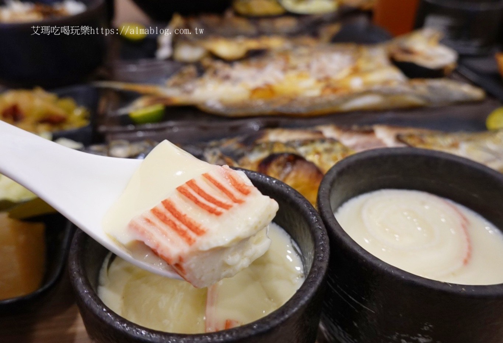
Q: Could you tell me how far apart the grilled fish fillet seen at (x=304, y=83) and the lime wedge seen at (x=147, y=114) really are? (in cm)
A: 13.2cm
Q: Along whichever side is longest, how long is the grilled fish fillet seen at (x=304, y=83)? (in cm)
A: 29.5cm
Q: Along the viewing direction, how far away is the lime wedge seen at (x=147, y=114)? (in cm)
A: 39.3cm
